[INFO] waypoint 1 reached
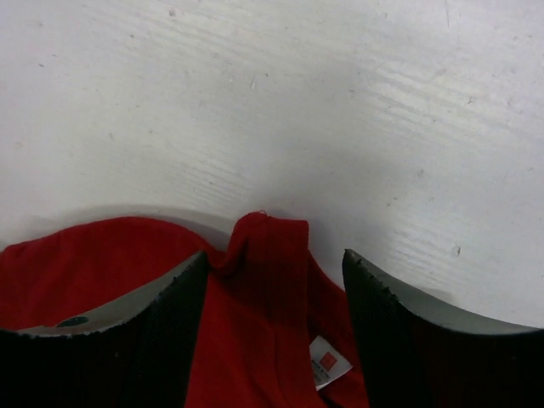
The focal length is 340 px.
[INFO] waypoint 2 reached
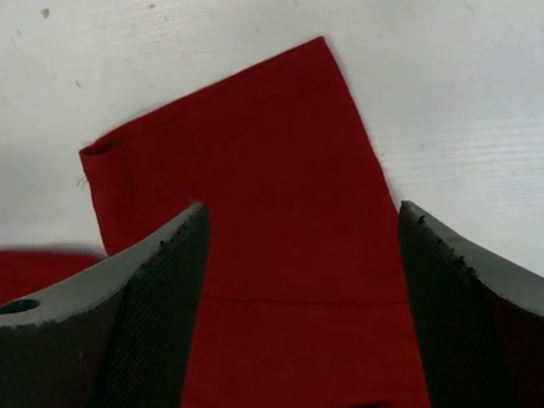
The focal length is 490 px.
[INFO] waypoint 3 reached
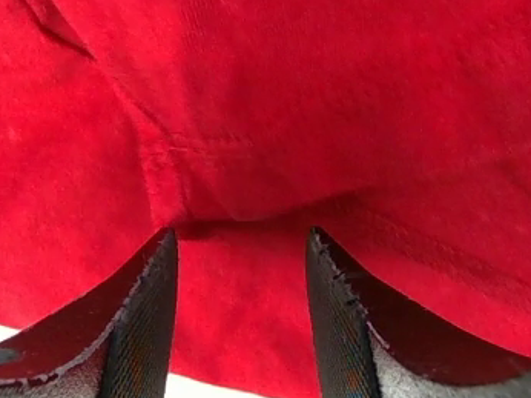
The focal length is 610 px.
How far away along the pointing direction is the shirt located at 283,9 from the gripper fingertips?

0.6 inches

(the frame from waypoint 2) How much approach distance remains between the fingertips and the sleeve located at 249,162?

4.1 inches

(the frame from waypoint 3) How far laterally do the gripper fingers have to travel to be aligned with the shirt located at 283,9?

0.3 inches right

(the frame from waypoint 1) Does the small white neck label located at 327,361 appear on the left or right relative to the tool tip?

Right

